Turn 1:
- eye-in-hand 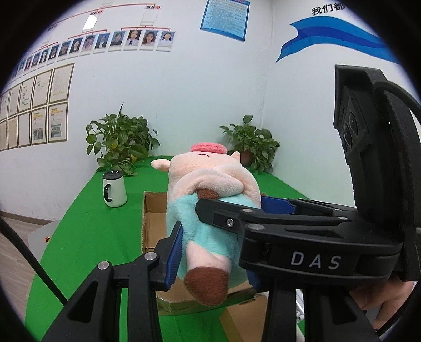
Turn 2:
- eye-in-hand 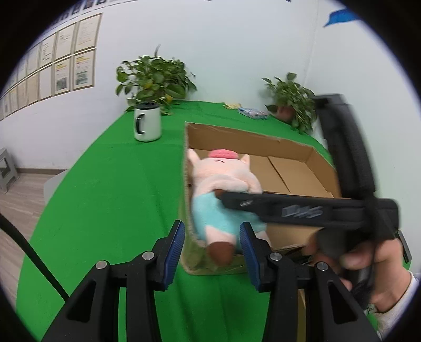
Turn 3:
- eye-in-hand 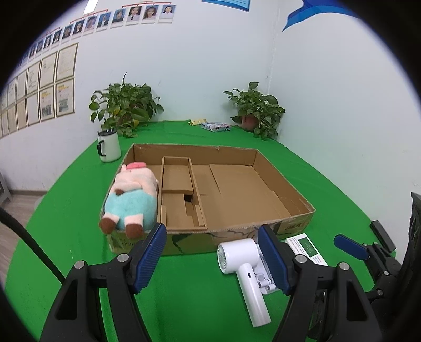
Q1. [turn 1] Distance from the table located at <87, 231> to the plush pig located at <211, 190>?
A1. Best guess: 45 centimeters.

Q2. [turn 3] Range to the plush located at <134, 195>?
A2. The camera is 24 centimeters from the plush located at <134, 195>.

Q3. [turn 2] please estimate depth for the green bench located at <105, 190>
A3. Close to 29 centimeters.

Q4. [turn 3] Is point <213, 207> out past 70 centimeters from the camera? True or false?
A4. False

